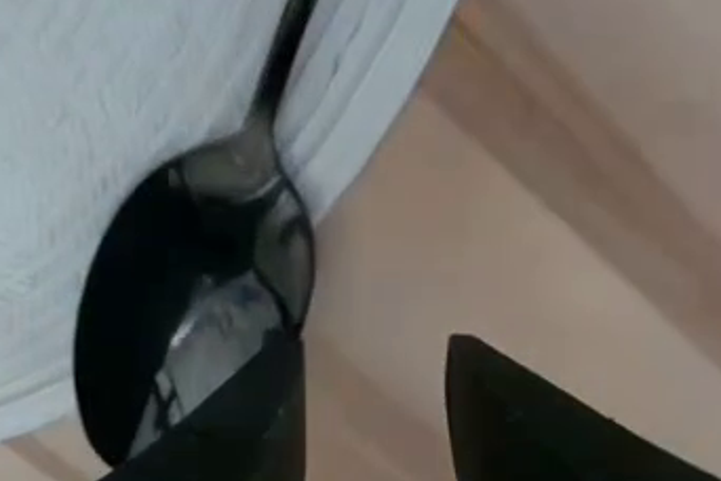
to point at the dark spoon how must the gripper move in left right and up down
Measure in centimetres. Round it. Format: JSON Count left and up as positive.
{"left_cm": 3, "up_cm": 0}
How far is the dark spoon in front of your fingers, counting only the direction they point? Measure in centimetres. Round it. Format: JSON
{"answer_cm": 3}
